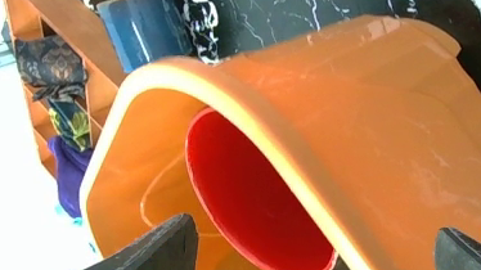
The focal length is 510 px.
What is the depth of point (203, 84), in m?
0.181
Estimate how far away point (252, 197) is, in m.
0.302
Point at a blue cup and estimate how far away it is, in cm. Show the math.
Position in the image: (144, 23)
Edges: (110, 39), (180, 17)
Apparent span = √((180 − 110)² + (39 − 17)²) = 73 px
True span ≈ 6.2 cm
Distance from the camera = focal length × true span / apparent span = 510 × 6.2 / 73 = 43.3 cm
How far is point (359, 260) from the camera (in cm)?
16.8
